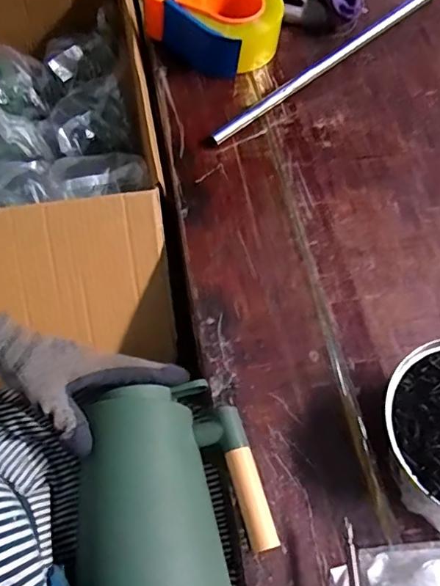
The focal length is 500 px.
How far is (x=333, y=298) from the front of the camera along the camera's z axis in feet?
1.714

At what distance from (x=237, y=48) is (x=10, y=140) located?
31.8 cm

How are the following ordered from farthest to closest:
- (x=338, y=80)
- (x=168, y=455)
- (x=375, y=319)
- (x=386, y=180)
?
(x=338, y=80)
(x=386, y=180)
(x=375, y=319)
(x=168, y=455)

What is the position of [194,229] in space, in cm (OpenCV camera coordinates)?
(-2.9, -7.0, 55.2)

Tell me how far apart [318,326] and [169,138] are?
294 millimetres

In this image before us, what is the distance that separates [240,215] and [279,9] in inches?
11.53

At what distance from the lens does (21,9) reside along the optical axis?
0.828 metres

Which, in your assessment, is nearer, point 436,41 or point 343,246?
point 343,246

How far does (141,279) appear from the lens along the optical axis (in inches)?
22.07

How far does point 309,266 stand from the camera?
53.6 cm

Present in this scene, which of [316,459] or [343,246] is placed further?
[343,246]

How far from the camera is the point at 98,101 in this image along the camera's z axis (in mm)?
710

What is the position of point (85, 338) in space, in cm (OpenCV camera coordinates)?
(-15.5, 5.3, 56.5)

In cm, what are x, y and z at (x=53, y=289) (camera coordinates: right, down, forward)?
(-19.0, -0.4, 55.8)

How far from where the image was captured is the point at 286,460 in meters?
0.441

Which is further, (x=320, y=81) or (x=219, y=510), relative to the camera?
(x=320, y=81)

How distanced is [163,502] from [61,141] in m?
0.489

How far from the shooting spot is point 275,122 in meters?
0.651

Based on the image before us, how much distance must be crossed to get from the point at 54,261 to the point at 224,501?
313 mm

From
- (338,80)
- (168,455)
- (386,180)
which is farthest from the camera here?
(338,80)

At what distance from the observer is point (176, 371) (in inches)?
17.64

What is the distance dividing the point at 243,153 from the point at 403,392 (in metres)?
0.333

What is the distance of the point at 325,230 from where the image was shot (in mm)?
563
